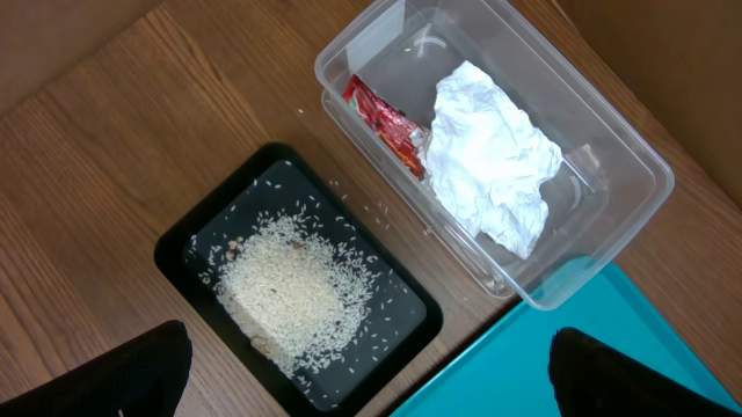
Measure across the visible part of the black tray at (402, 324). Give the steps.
True span ~ 28.8 cm
Edges: (210, 193), (386, 383)
Span in pixels = sqrt((386 - 210)**2 + (383 - 193)**2) = 259 px
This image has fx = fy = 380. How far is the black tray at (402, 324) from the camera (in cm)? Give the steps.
Distance from the camera = focal length * true span / span in pixels = 380 * 28.8 / 259 = 42.3 cm
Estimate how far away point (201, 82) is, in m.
0.45
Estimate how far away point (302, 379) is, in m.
0.42
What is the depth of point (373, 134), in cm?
34.5
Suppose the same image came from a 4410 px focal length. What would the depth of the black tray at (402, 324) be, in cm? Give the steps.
Distance from the camera = focal length * true span / span in pixels = 4410 * 28.8 / 259 = 490.4 cm
